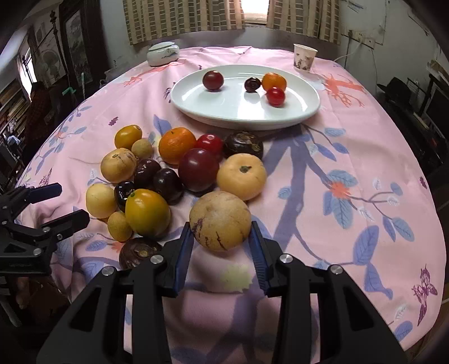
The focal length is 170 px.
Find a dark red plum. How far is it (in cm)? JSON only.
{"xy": [198, 169], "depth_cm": 15.2}
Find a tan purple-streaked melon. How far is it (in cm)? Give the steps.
Pixel: (220, 220)
Edges: (208, 193), (233, 248)
Size in pixels = √((233 - 208)² + (248 - 193)²) = 60 px
Actual size ≈ 3.8 cm
Distance from the camera = focal length × actual size / size in pixels = 170 × 3.8 / 60 = 10.8 cm
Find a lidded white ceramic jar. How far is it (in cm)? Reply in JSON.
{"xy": [163, 53], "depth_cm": 48.7}
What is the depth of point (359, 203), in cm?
14.2
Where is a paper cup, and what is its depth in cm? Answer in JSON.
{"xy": [304, 58], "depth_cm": 35.4}
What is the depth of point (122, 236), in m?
0.133
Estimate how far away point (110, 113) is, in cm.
30.8
